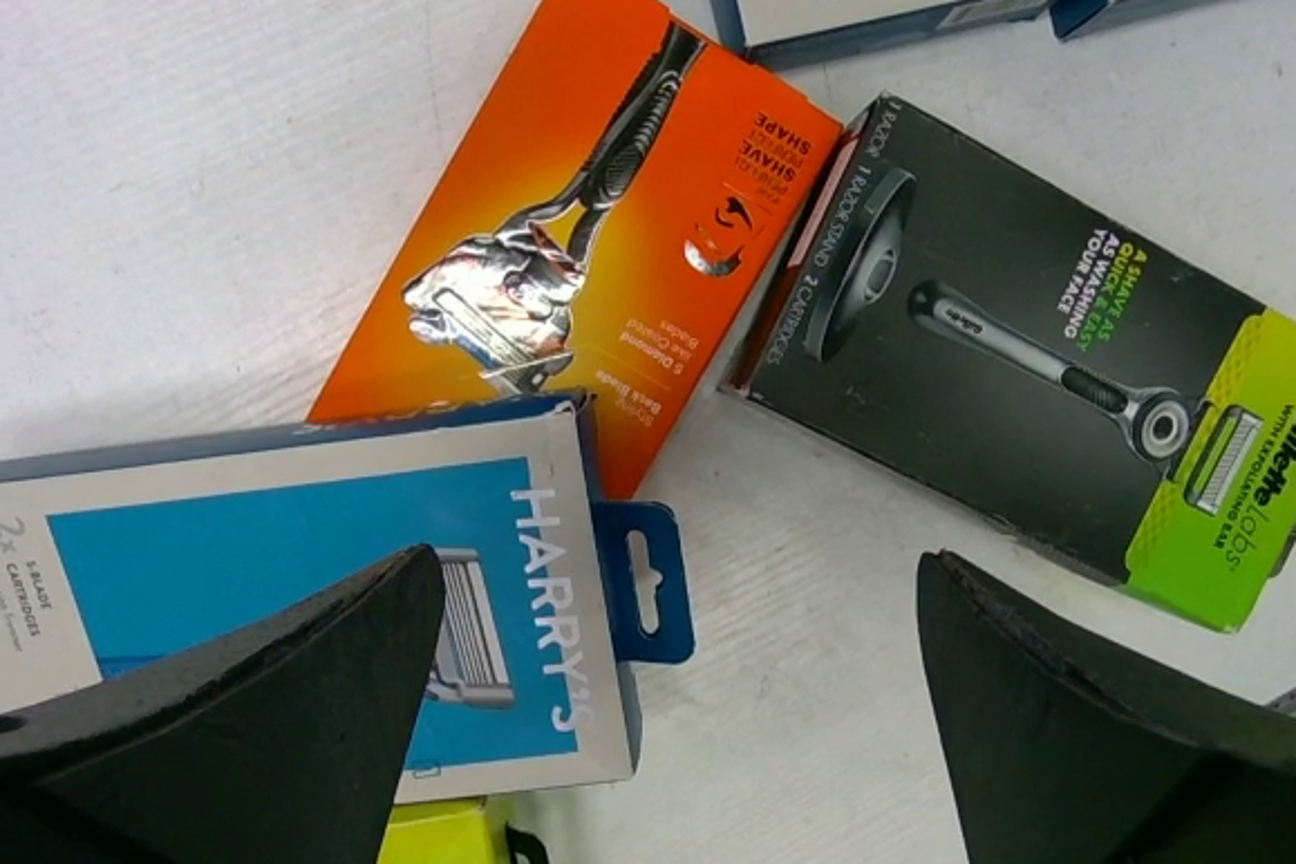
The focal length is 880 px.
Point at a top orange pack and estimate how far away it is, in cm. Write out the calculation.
Location: (630, 175)
Endpoints: (440, 184), (717, 343)
Span in pixels = sqrt((717 - 440)^2 + (343 - 184)^2) = 319 px
Actual span: about 9.7 cm
Depth = focal length * actual span / span in pixels = 880 * 9.7 / 319 = 26.8 cm
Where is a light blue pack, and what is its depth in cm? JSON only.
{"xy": [146, 549], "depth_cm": 24.0}
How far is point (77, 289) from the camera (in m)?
0.278
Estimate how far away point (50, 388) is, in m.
0.280
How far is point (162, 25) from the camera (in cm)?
27.3
